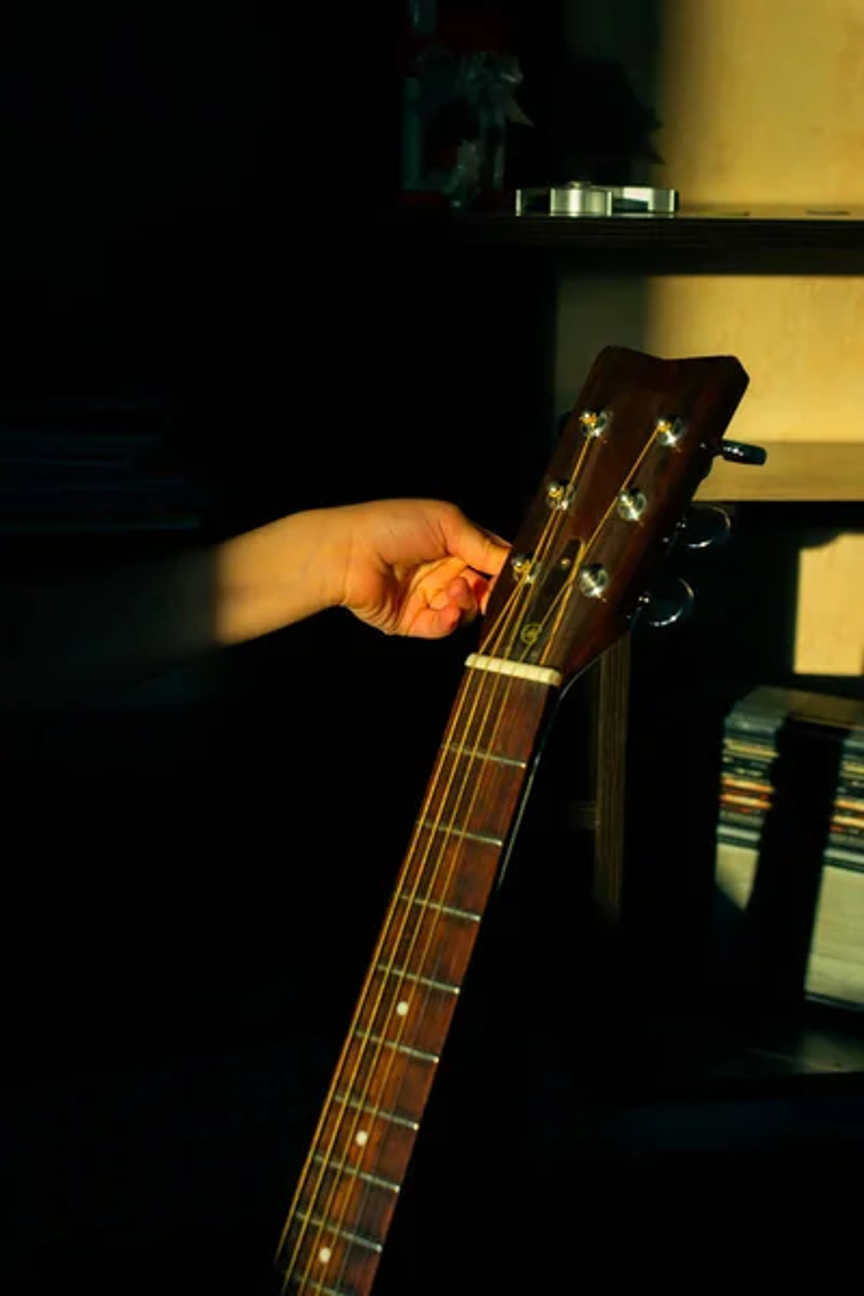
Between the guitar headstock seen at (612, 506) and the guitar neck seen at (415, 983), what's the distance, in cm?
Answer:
Roughly 22.1 centimeters.
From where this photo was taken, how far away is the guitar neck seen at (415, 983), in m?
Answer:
1.050 meters or so.
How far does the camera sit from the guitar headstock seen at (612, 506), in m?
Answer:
Roughly 1.026 meters.
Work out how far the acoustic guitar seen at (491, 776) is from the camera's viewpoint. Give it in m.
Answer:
Around 1.054 meters.
